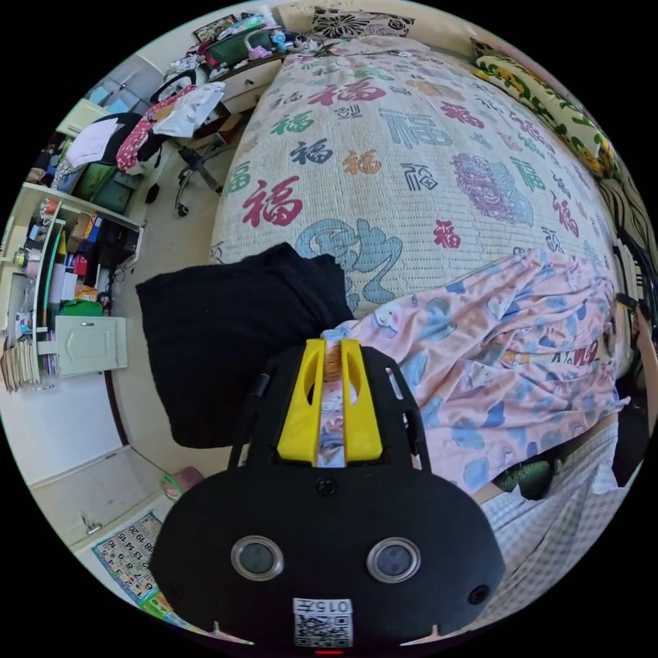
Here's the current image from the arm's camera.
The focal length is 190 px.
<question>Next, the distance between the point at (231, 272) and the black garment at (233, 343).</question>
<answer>8.7 cm</answer>
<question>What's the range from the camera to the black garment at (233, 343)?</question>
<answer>18.9 cm</answer>
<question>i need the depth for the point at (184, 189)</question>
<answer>85.6 cm</answer>
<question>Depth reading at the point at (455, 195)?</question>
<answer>22.6 cm</answer>
